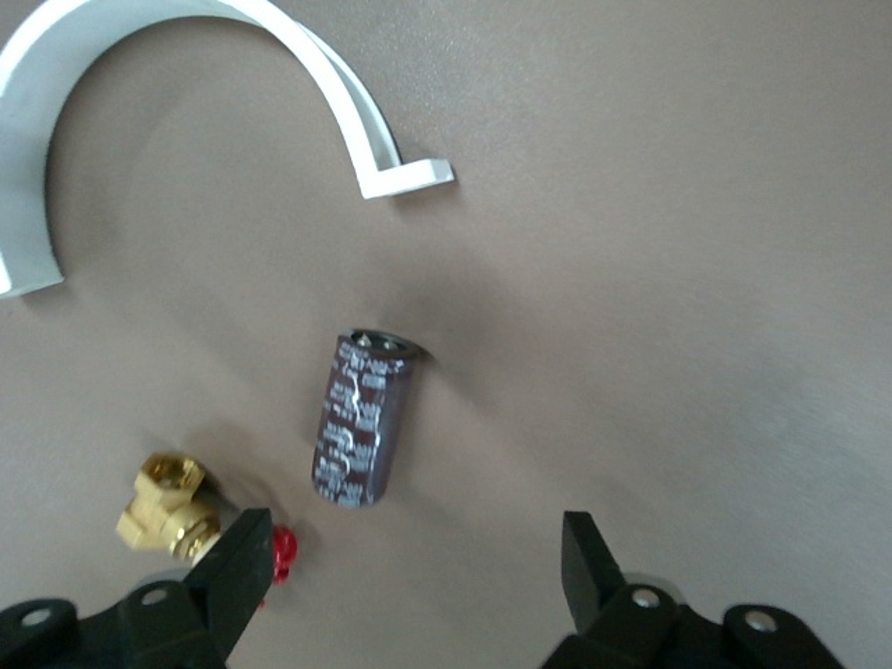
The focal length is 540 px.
> To get to the dark brown electrolytic capacitor, must the white curved strip move right or left in the picture?
Right.
> up or down in the image to move the gripper toward the white curved strip?
Up.
> Tell me if the dark brown electrolytic capacitor is up or down from the white curved strip in this photo.
Down.
